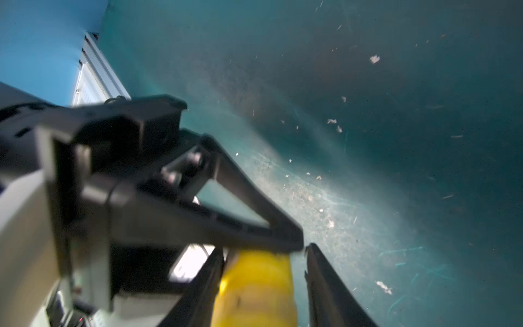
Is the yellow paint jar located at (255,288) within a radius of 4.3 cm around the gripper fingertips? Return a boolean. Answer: true
